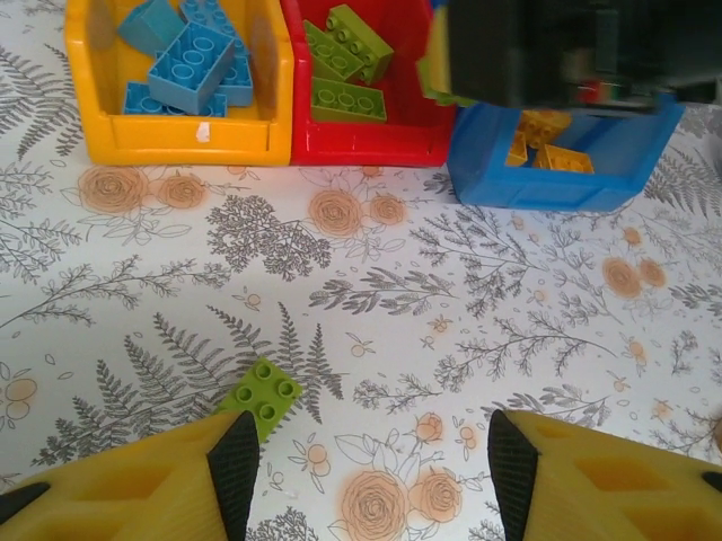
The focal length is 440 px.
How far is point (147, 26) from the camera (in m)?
0.311
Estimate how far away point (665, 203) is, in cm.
45.5
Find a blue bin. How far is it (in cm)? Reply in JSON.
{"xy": [542, 186], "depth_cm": 33.1}
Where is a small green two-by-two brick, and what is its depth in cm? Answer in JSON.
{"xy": [262, 395], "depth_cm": 24.4}
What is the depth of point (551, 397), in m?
0.311
